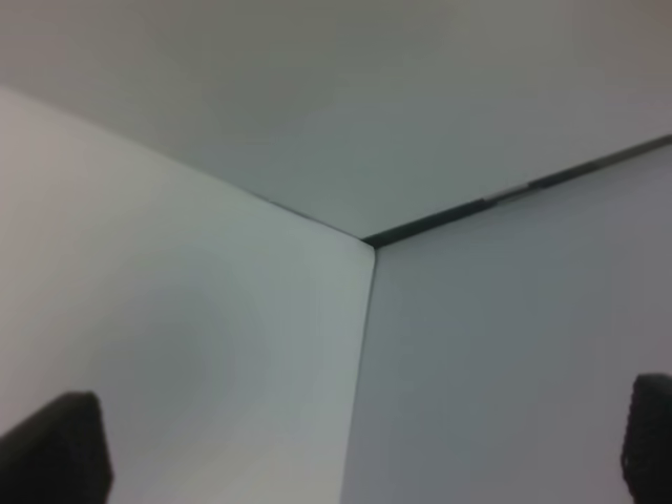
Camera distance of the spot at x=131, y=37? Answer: Somewhere near 41.3 centimeters.
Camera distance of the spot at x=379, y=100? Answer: Somewhere near 45.2 centimeters.
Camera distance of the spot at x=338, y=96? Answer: Somewhere near 45.0 centimeters.
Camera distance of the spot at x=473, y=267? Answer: Somewhere near 62.7 centimeters.
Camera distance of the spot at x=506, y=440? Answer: Somewhere near 51.7 centimeters.
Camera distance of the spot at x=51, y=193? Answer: Somewhere near 49.5 centimeters.
